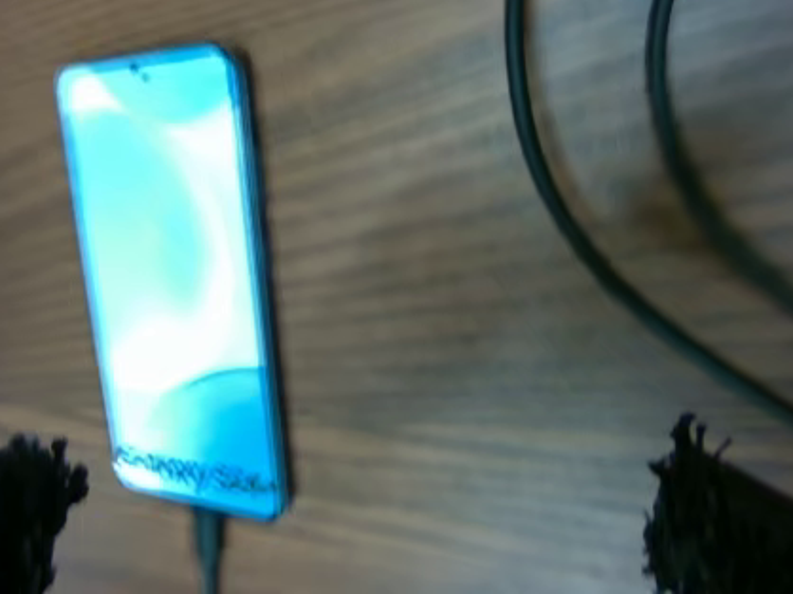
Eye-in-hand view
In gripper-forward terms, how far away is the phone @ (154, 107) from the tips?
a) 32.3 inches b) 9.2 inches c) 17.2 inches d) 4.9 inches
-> d
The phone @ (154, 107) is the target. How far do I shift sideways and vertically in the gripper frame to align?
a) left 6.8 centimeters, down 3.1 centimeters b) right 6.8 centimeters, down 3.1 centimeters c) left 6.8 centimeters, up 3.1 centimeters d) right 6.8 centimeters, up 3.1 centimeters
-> c
